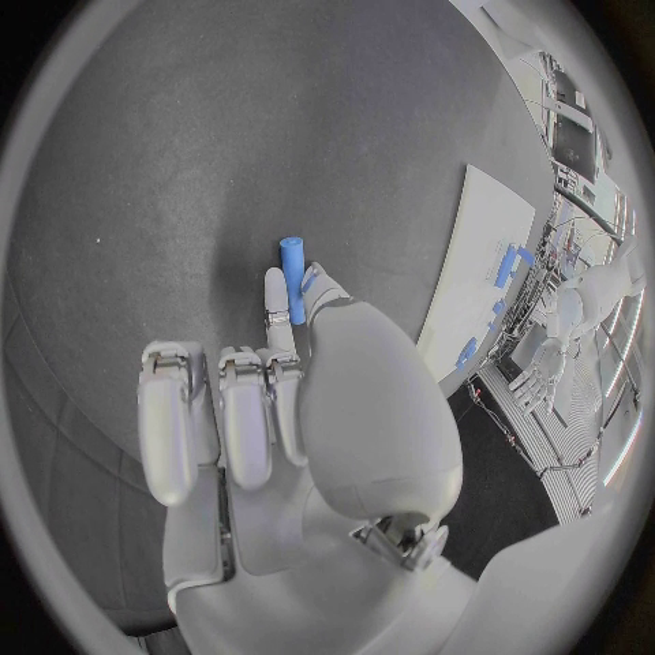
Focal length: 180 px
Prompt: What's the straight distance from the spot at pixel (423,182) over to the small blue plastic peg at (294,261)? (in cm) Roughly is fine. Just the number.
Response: 13

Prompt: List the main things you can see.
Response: Robot hand, blue cylinder, white board with blue pieces, dark surface, second robot hand, cables

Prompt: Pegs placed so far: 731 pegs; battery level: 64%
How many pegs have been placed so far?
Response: 731 pegs

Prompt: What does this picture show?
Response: A robotic hand with a blue cylinder at its fingertips above a dark surface, near a white board with blue pieces.

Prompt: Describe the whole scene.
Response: A pale robotic hand reaches over a dark grey surface, with a blue cylinder at its fingertips. To the right is a white board with several blue pieces on it. Beyond that are another robotic hand and a clutter of cables and equipment.

